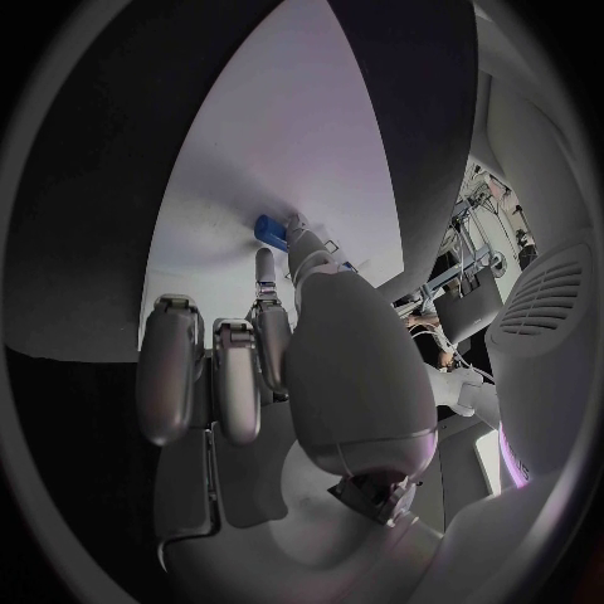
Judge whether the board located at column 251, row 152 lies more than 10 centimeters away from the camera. Nope
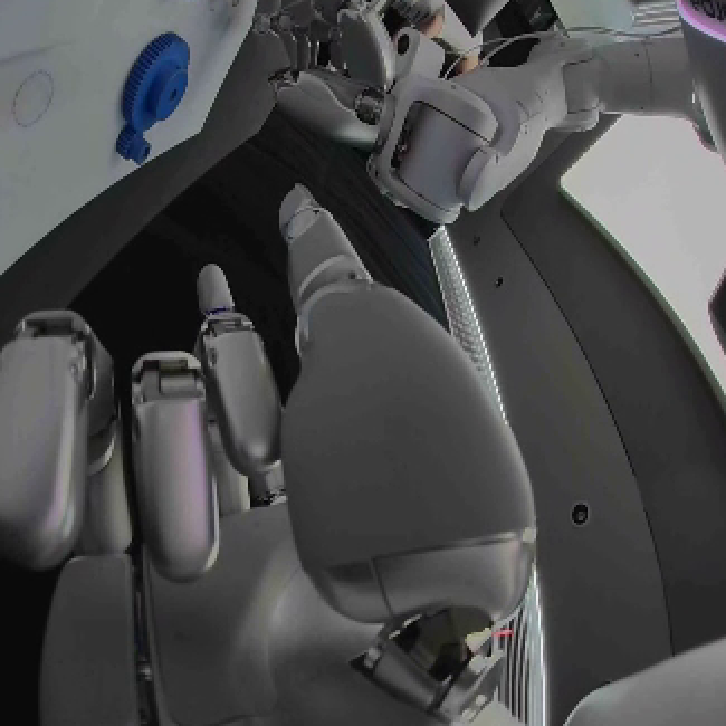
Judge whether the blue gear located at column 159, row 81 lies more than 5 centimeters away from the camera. Yep
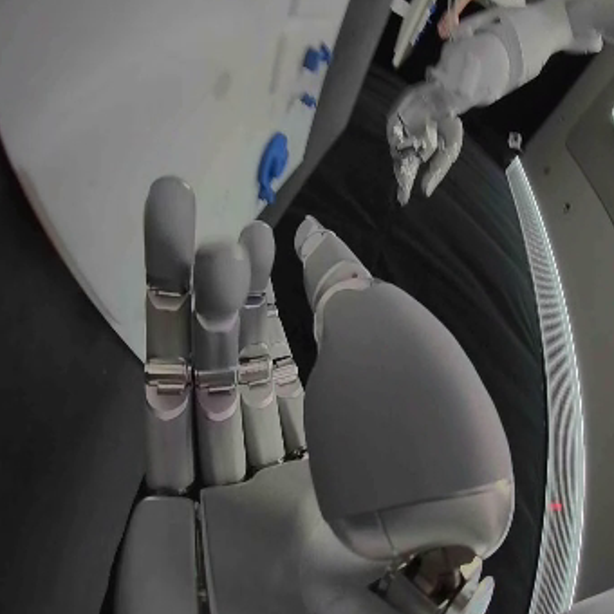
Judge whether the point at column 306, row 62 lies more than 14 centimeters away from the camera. Yep
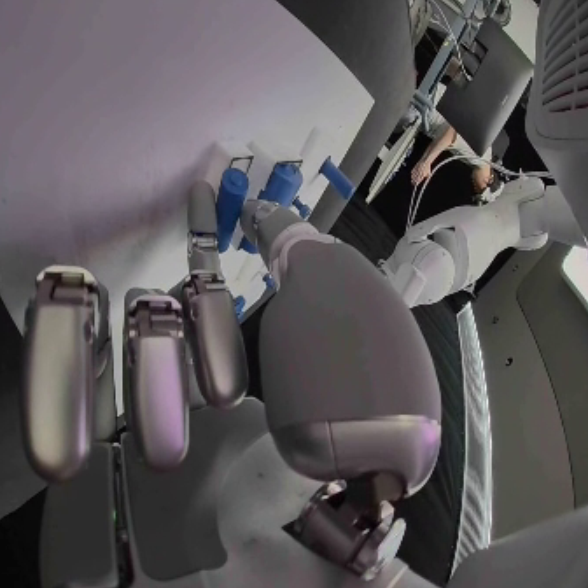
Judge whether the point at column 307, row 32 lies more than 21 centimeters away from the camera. Nope
